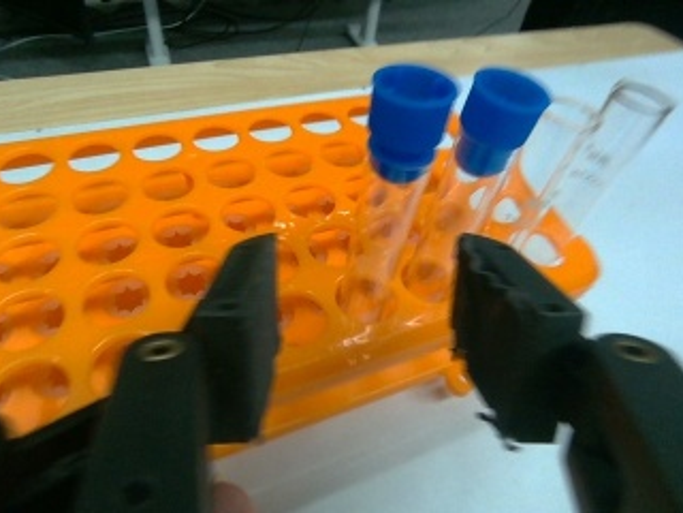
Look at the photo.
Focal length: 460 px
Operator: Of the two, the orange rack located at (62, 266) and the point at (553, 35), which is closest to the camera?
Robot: the orange rack located at (62, 266)
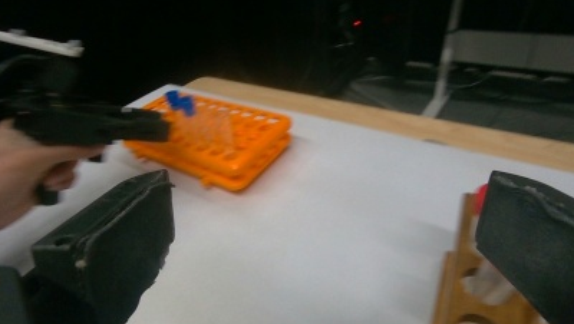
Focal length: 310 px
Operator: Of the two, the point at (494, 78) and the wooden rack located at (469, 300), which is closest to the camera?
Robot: the wooden rack located at (469, 300)
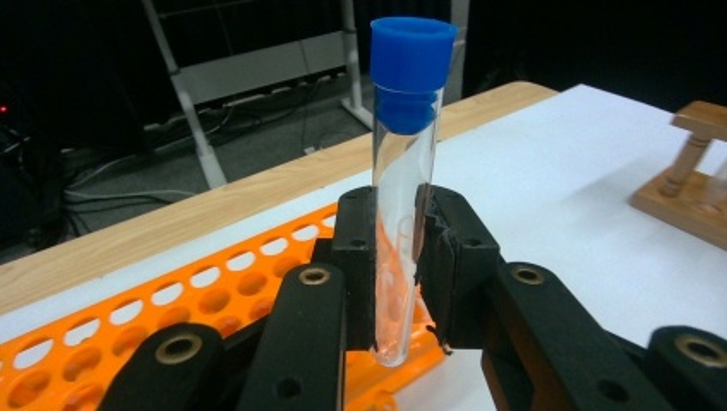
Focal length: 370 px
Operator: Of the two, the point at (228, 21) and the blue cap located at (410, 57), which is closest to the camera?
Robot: the blue cap located at (410, 57)
